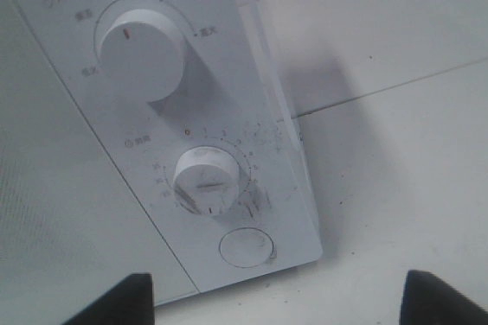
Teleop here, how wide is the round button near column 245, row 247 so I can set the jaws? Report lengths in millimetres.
Just about 35 mm.
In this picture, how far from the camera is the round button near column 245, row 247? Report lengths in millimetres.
279 mm from the camera.
